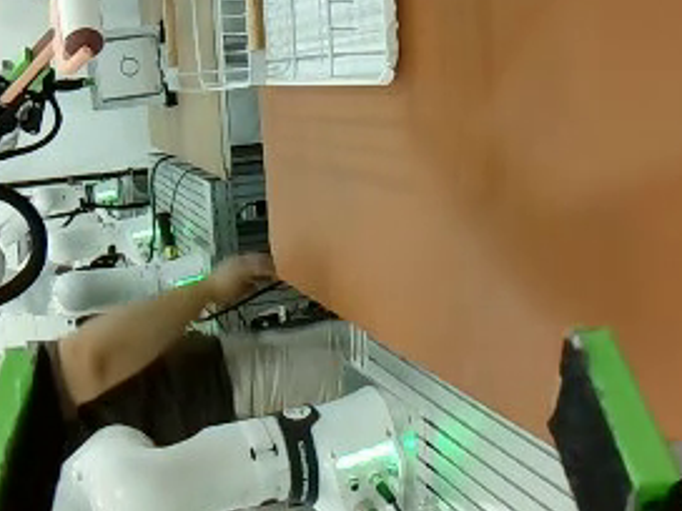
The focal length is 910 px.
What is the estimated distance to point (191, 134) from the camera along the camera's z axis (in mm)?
2264

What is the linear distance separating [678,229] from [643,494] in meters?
0.444

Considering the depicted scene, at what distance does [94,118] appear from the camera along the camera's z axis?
2798 millimetres

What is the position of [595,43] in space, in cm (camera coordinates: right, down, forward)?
(16.8, -13.6, 56.9)

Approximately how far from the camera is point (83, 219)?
2.769 m

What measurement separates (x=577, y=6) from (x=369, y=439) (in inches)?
28.42

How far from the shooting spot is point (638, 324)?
56.2cm

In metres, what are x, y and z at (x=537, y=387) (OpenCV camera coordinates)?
(0.153, 0.105, 0.697)

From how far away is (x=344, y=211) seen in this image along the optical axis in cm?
108.6

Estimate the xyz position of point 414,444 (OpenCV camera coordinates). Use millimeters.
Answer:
(93, 240, 1129)

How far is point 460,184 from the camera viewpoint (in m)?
0.785

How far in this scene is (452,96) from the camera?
778 millimetres

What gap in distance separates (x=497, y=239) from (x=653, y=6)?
27.0 centimetres

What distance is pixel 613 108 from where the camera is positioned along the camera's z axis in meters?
0.561

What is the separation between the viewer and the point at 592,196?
0.598 meters
